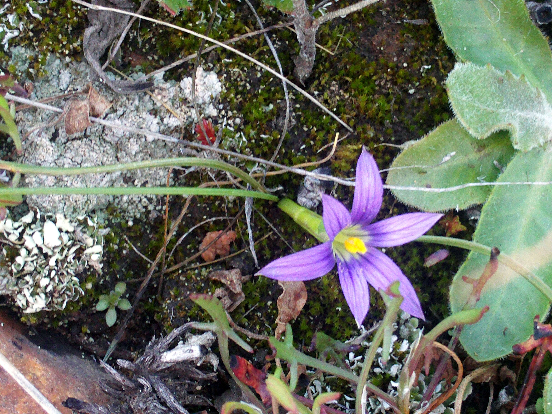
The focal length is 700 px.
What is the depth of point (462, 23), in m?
0.119
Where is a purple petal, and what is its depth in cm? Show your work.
Location: (301, 264)
Edges: (255, 275), (333, 256)
Size in the image = sqrt((333 - 255)^2 + (275 - 256)^2) = 80 px
True size: about 1.1 cm
Depth = focal length * true size / size in the image = 700 * 1.1 / 80 = 9.6 cm
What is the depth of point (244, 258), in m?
0.119
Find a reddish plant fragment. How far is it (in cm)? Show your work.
Location: (482, 279)
Edges: (465, 308), (498, 249)
Size in the image = sqrt((498 - 465)^2 + (308 - 249)^2) = 68 px
True size: about 1.0 cm
Depth = focal length * true size / size in the image = 700 * 1.0 / 68 = 10.3 cm
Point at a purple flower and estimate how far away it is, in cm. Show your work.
Location: (359, 245)
Edges: (309, 279), (414, 212)
Size in the image = sqrt((414 - 309)^2 + (279 - 212)^2) = 125 px
True size: about 1.8 cm
Depth = focal length * true size / size in the image = 700 * 1.8 / 125 = 10.1 cm
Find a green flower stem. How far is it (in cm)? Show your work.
Location: (322, 366)
Edges: (268, 339), (394, 401)
Size in the image = sqrt((394 - 268)^2 + (401 - 339)^2) = 140 px
True size: about 2.0 cm
Depth = focal length * true size / size in the image = 700 * 2.0 / 140 = 10.0 cm
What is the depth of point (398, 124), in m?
0.122
